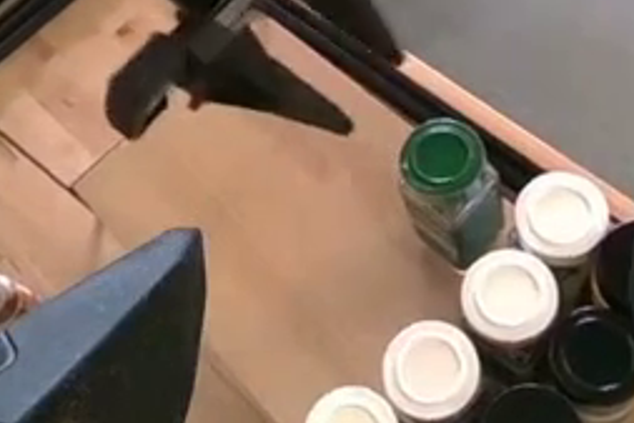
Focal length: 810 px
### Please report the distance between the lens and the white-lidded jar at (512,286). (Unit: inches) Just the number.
15.0

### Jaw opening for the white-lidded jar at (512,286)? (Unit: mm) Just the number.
44

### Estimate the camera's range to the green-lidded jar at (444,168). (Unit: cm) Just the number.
41.7

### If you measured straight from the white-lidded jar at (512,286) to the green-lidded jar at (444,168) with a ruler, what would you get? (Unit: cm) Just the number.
7.0

